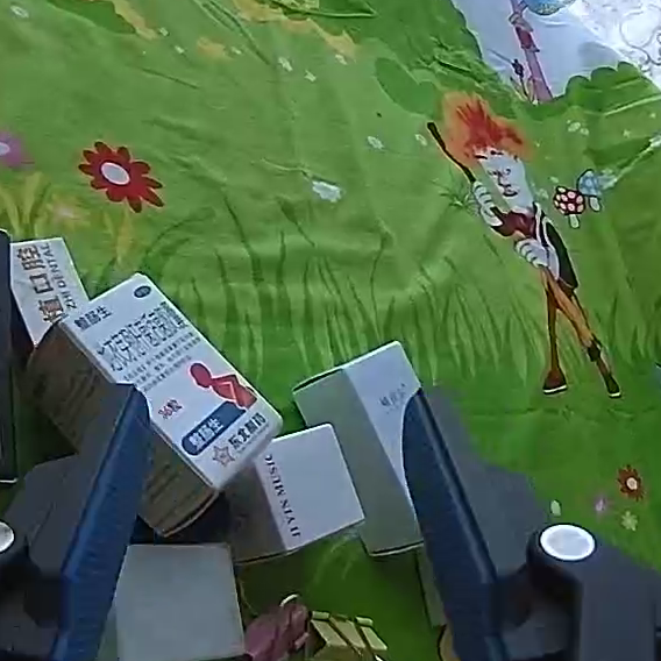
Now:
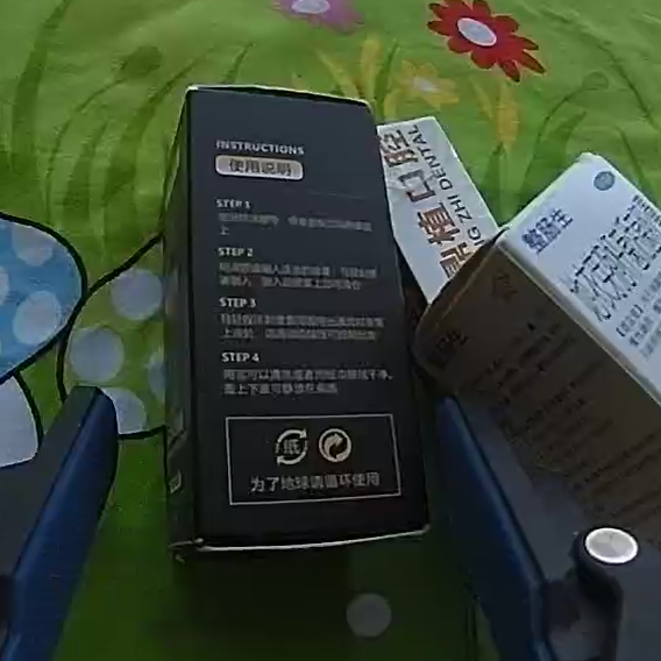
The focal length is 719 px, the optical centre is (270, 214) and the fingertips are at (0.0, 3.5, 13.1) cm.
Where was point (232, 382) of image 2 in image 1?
out of view
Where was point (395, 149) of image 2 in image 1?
[30, 258]
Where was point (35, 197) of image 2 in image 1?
out of view
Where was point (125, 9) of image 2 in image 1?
out of view
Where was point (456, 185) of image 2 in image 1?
[69, 285]
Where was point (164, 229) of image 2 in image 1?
out of view
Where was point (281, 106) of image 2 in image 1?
out of view
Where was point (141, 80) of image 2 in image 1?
out of view
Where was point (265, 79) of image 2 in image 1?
out of view
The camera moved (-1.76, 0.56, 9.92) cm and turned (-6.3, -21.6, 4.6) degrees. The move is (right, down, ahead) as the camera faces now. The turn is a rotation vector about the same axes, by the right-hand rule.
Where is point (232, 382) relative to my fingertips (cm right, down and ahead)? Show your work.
In image 1: out of view, so can't triangulate
Depth by eye ≈ 10.8 cm
Right of the camera = (x - centre x) * depth / focal length = (232 - 270) * 10.8 / 719 = -0.6 cm
Down from the camera = (y - centre y) * depth / focal length = (382 - 214) * 10.8 / 719 = 2.5 cm
Offset = (right, down, depth) - fingertips = (-0.6, 2.5, 10.8) - (0.0, 3.5, 13.1) = (-0.6, -1.0, -2.3) cm
Between the fingers? maybe
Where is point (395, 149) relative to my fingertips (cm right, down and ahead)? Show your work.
In image 1: (30, 258)
Lens distortion: too large to triangulate
Depth by eye ≈ 16.9 cm
Right of the camera = (x - centre x) * depth / focal length = (395 - 270) * 16.9 / 719 = 2.9 cm
Down from the camera = (y - centre y) * depth / focal length = (149 - 214) * 16.9 / 719 = -1.5 cm
Offset = (right, down, depth) - fingertips = (2.9, -1.5, 16.9) - (0.0, 3.5, 13.1) = (2.9, -5.0, 3.8) cm
Between the fingers? no
